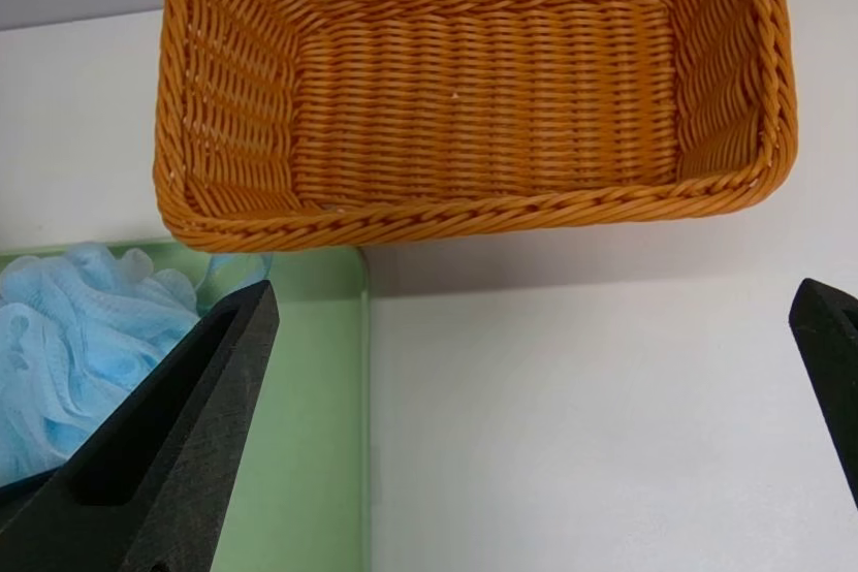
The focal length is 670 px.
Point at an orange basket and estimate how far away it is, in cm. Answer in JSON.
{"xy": [415, 97], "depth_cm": 40.0}
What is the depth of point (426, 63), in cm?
40.3
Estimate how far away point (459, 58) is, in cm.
40.1
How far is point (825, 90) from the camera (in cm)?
37.6
